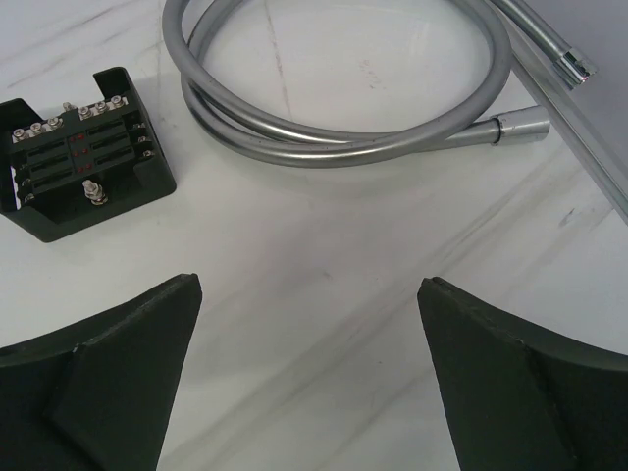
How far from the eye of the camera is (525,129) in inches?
9.58

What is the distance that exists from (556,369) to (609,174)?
0.799ft

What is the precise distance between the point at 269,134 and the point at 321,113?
4.8 cm

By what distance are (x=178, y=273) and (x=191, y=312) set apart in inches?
3.06

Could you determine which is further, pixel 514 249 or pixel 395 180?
pixel 395 180

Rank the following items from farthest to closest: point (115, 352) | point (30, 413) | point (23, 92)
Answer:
point (23, 92) → point (115, 352) → point (30, 413)

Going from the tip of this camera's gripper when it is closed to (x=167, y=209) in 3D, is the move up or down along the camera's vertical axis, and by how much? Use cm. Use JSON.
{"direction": "up", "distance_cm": 3.5}

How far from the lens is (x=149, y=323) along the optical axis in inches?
4.15

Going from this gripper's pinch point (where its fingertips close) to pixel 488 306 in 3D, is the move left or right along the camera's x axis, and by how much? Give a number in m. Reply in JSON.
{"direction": "right", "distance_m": 0.054}

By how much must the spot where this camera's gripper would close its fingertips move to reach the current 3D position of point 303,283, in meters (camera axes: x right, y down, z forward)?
(-0.002, 0.007, 0.061)

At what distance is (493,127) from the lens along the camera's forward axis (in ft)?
0.798

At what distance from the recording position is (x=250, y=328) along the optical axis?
7.80 inches

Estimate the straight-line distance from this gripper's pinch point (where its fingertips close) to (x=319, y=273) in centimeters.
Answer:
6.5

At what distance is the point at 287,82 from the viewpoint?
285 mm

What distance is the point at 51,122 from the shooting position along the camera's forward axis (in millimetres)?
234

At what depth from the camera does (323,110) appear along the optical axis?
272mm

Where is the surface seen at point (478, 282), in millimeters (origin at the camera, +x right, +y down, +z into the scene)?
(88, 24, 210)

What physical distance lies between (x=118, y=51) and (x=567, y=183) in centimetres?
34.2

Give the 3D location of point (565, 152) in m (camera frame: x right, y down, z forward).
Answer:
(0.166, -0.057, 0.255)

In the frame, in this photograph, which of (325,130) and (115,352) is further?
(325,130)

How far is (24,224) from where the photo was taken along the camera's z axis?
0.208 metres

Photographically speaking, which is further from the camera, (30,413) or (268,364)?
(268,364)

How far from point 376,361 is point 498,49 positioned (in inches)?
9.28

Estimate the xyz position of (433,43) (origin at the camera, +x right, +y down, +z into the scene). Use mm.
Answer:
(94, -156, 308)

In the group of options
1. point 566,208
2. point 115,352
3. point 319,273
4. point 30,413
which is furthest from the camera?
point 566,208

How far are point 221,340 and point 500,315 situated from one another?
0.138 metres

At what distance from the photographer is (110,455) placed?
0.284 ft
